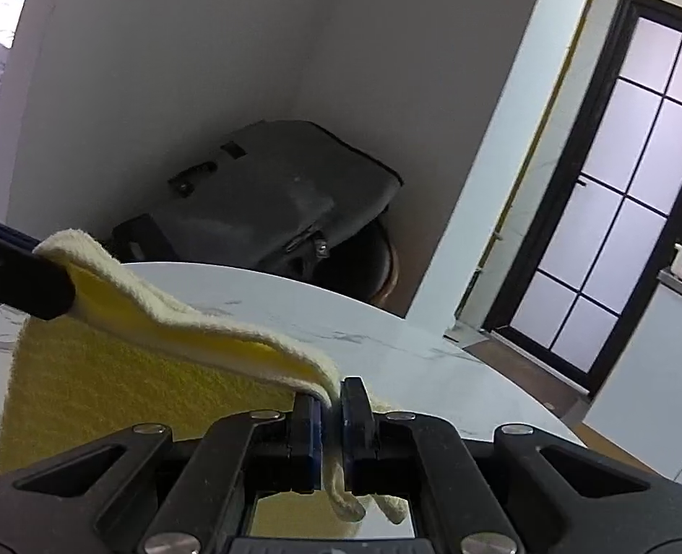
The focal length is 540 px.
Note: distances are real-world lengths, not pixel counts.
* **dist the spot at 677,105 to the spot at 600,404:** 142.5 centimeters
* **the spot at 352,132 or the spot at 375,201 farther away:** the spot at 352,132
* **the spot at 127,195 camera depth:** 99.0 centimeters
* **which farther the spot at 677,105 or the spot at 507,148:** the spot at 677,105
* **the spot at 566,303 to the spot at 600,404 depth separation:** 59.4 centimeters
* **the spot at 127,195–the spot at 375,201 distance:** 48.5 centimeters
